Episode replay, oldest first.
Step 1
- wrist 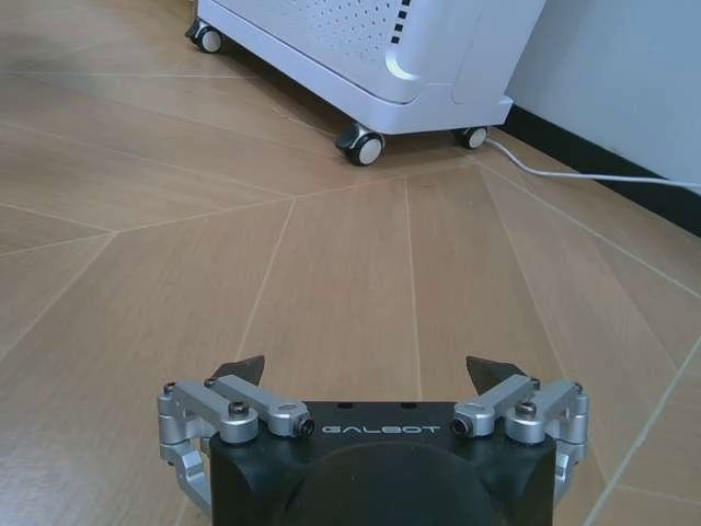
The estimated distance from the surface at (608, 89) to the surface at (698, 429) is 650 millimeters.
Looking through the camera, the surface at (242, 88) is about 764 millimeters away.
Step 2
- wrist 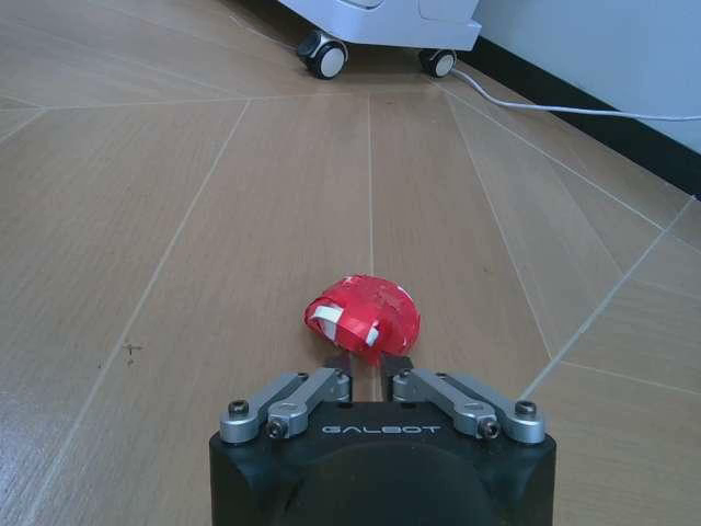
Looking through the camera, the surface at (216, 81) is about 491 millimeters away.
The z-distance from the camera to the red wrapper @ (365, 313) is 240 millimeters.
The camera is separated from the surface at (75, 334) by 219 millimeters.
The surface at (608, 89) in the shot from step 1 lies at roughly 784 millimeters from the camera.
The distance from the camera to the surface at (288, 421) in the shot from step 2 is 125 millimeters.
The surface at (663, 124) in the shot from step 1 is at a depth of 736 millimeters.
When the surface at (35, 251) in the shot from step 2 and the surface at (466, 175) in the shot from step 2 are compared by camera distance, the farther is the surface at (466, 175) in the shot from step 2.
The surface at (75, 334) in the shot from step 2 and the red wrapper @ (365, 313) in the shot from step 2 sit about 152 millimeters from each other.
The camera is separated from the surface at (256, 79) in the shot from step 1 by 820 millimeters.
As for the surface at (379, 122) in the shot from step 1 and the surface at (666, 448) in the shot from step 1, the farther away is the surface at (379, 122) in the shot from step 1.
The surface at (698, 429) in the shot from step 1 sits 371 millimeters from the camera.
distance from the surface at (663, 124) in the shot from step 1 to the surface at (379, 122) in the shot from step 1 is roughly 535 millimeters
